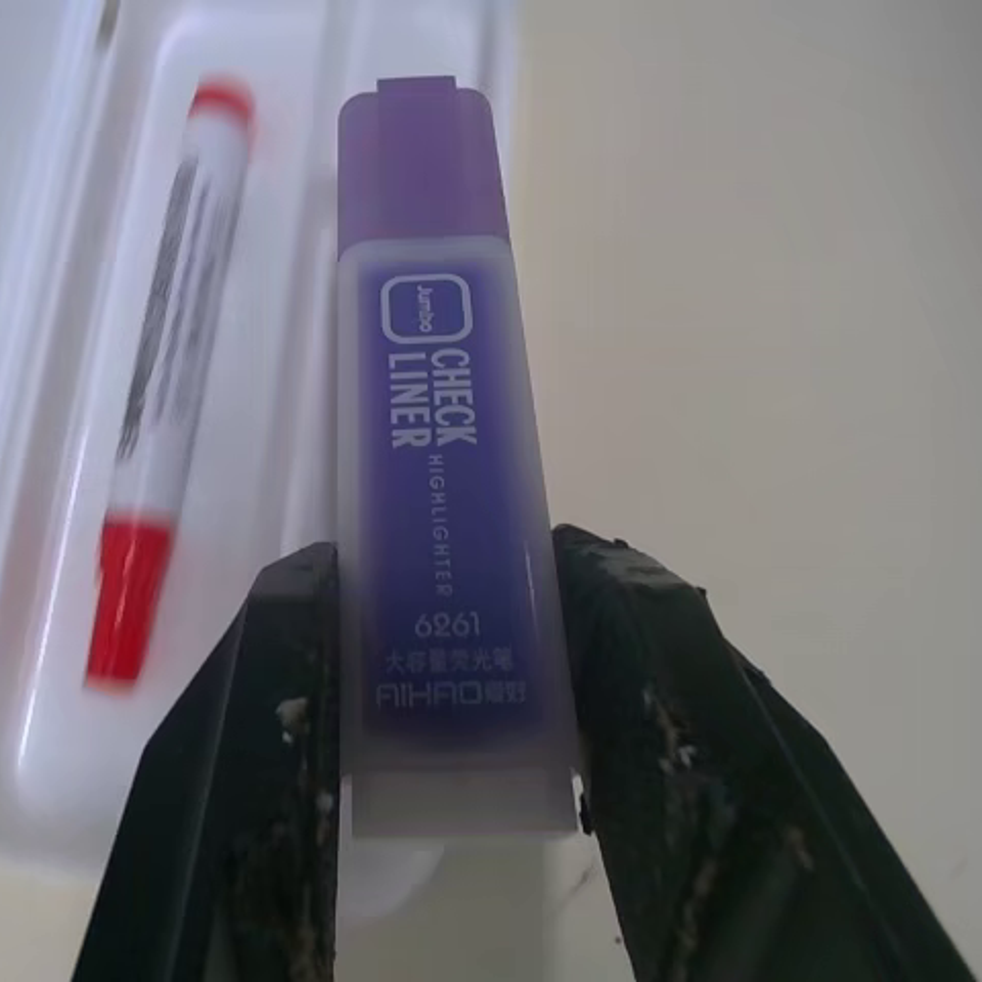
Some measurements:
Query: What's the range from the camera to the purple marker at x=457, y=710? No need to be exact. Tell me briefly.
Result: The range from the camera to the purple marker at x=457, y=710 is 3 inches.
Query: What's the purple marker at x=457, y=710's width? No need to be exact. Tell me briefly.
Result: In reality, the purple marker at x=457, y=710 is 1 inch wide.
